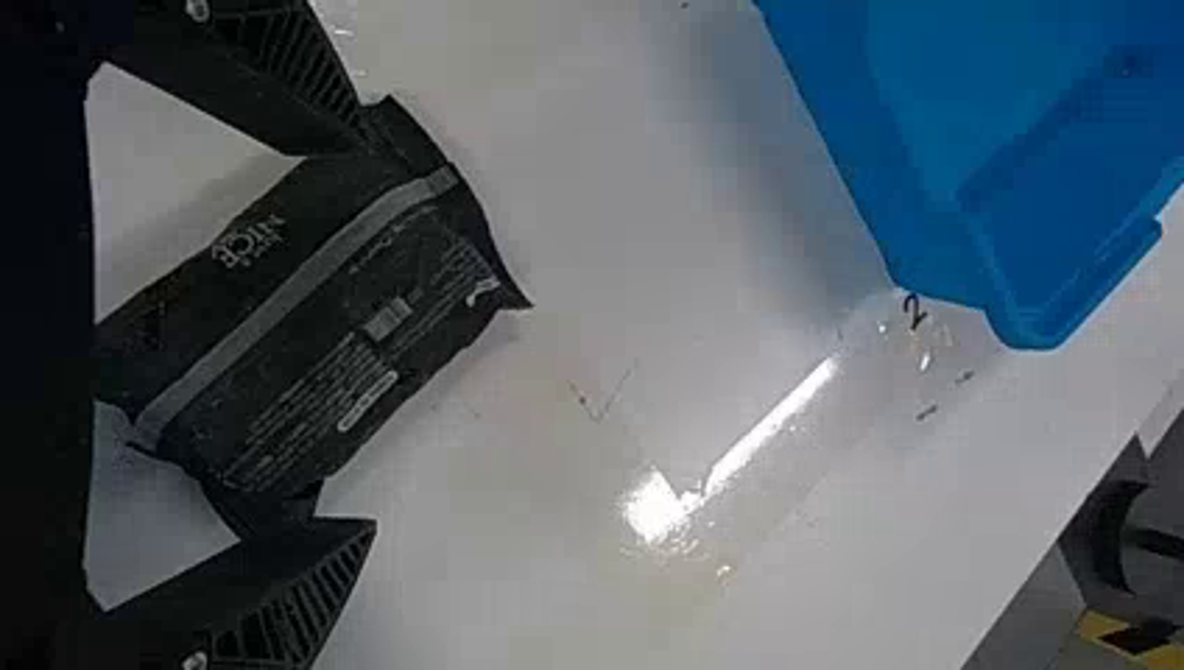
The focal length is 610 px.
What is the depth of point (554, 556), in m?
0.249
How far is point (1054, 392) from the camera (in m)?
0.377
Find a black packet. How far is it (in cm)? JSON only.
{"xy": [269, 353], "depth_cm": 19.0}
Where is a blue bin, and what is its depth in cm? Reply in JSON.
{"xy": [998, 104], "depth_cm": 35.4}
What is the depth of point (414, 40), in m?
0.223
